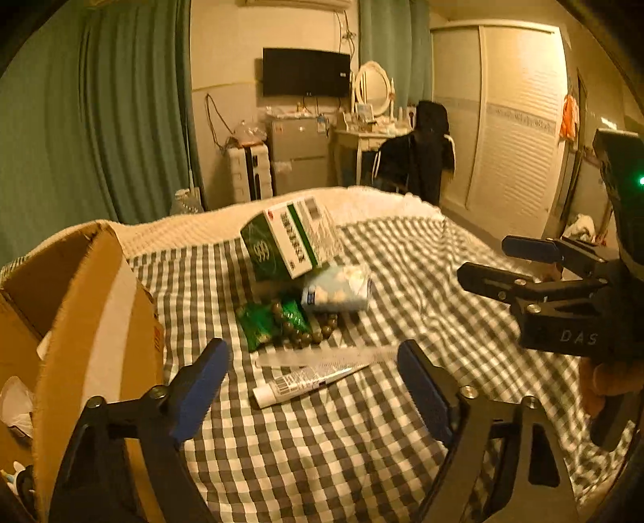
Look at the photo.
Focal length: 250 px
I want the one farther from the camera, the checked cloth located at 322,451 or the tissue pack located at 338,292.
The tissue pack.
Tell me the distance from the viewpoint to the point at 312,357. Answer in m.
0.243 metres.
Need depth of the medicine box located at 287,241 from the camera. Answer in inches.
9.7 inches.
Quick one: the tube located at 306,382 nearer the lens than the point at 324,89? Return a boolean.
True
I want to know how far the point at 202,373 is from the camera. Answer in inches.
3.2 inches.
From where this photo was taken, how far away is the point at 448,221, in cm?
43.4 centimetres.
